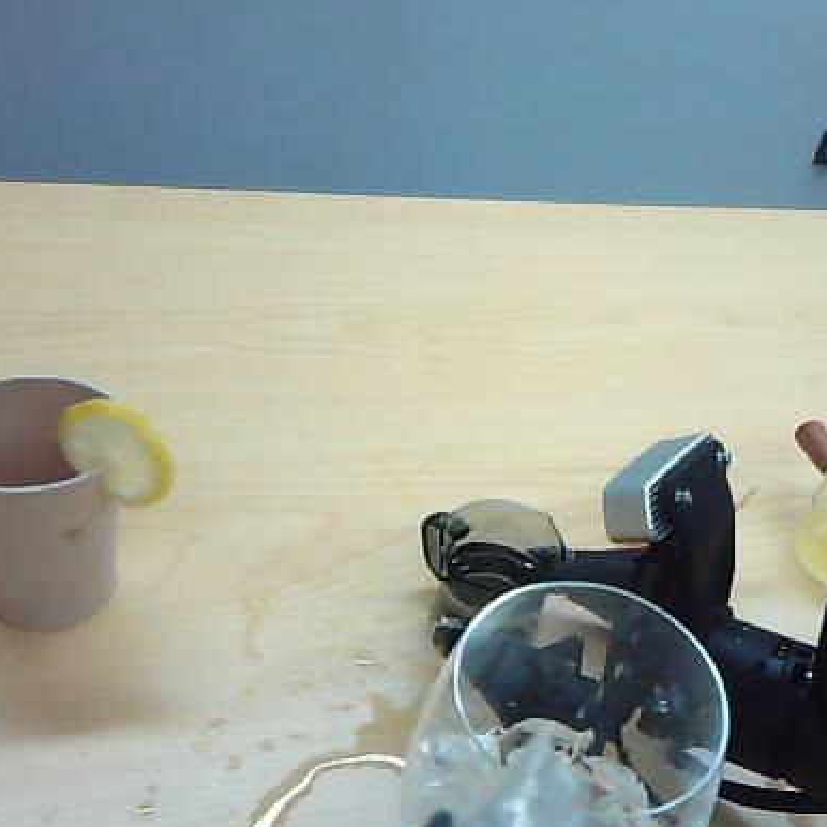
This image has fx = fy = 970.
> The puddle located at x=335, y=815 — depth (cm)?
39.4 cm from the camera.
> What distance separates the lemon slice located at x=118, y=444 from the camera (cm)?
I'd say 38.0 cm.
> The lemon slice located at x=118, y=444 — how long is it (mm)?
Maybe 48 mm.
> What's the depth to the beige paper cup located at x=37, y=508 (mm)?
Maybe 378 mm.
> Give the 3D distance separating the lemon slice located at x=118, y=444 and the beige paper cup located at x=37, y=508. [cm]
Somewhere around 3.9 cm.
